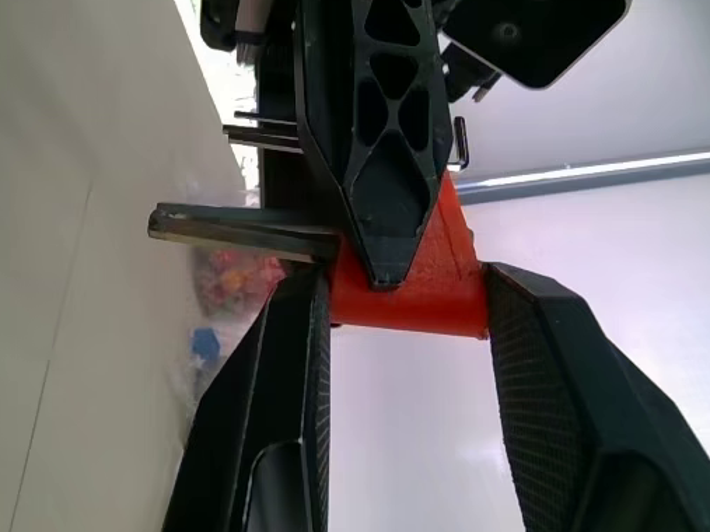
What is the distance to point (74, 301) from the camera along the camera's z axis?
0.362 meters

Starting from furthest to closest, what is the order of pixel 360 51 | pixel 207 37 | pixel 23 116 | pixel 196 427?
pixel 23 116, pixel 207 37, pixel 360 51, pixel 196 427

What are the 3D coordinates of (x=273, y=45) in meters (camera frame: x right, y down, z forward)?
(-0.018, -0.050, 0.123)

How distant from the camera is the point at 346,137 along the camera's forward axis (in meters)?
0.092

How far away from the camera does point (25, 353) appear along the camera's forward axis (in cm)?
30.3

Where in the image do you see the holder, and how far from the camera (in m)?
[412, 291], 0.096 m

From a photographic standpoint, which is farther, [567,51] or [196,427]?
[567,51]

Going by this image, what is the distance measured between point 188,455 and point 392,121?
0.197 feet

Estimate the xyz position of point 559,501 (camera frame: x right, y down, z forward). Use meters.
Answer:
(0.025, 0.029, 0.070)

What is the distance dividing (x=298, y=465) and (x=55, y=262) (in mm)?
342

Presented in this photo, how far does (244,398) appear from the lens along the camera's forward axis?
0.217 ft

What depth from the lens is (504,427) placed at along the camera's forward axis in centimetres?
9.0

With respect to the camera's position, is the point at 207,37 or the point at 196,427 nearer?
the point at 196,427

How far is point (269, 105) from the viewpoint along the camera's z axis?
0.130m

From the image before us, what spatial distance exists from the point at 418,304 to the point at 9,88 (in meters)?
0.334

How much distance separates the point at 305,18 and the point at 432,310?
0.183 feet

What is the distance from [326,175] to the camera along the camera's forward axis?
3.76 inches

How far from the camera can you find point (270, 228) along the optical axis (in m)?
0.103
